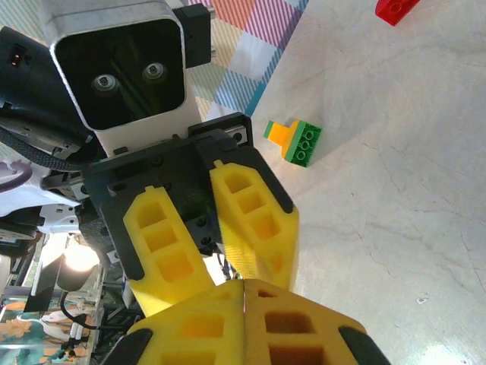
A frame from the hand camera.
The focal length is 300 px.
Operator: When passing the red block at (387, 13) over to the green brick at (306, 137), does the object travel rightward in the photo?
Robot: no
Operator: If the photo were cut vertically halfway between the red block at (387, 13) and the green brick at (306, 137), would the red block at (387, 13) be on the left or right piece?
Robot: right
